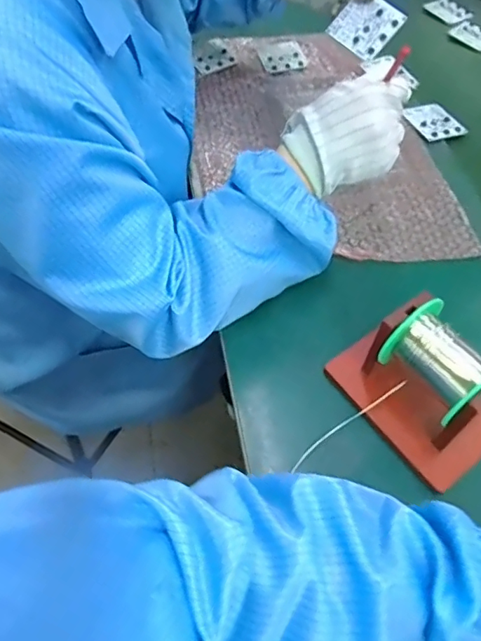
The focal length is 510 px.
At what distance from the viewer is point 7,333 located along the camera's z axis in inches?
25.50

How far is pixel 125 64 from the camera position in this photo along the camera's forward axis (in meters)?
0.411

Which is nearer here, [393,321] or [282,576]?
[282,576]

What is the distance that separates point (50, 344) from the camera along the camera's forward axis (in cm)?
65.4

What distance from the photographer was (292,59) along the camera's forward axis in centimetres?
75.3

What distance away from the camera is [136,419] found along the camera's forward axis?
2.975ft

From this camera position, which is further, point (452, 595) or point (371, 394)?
point (371, 394)

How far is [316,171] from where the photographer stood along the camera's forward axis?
0.473 meters

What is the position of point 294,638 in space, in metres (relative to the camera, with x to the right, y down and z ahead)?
(0.032, 0.185, 0.297)

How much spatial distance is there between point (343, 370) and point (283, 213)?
152mm

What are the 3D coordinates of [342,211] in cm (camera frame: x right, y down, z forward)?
(11.7, -12.5, 57.6)

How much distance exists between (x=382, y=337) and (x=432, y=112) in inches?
18.06

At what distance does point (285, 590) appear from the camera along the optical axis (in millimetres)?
291

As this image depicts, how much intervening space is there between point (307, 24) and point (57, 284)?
0.703 meters

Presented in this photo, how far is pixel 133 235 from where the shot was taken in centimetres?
41.6

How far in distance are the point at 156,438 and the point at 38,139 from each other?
0.878m

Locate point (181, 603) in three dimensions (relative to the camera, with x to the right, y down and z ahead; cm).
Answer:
(-3.0, 14.5, 26.4)

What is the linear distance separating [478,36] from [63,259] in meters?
0.850

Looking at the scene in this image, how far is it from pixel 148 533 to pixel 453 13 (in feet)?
3.341

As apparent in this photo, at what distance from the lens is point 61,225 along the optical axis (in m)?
0.376

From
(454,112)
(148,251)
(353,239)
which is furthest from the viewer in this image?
(454,112)

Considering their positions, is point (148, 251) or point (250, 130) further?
point (250, 130)

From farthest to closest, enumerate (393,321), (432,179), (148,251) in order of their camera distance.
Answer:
(432,179) → (148,251) → (393,321)
